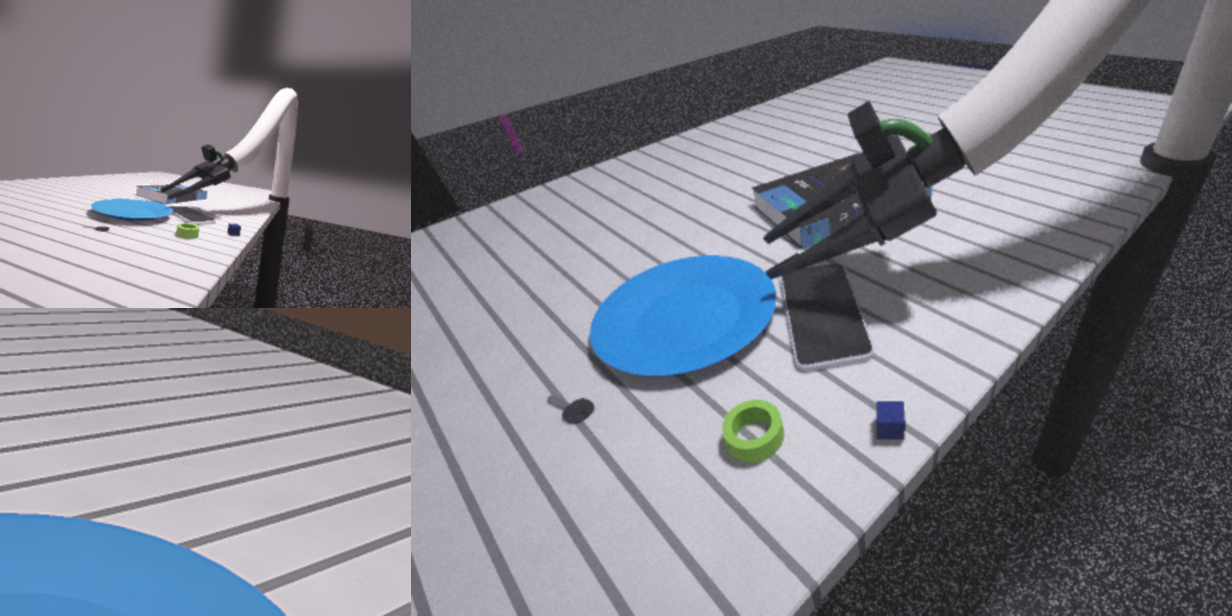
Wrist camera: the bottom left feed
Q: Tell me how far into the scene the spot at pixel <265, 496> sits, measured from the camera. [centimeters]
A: 41.8cm from the camera.
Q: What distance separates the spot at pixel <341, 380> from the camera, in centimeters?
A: I'd say 70.3cm.
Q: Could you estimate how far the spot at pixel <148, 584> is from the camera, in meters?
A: I'd say 0.289m.
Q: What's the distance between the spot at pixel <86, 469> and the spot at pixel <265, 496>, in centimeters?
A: roughly 10.3cm
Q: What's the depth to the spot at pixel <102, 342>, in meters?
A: Somewhere near 0.697m.
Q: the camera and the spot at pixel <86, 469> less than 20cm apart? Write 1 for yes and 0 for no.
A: 0
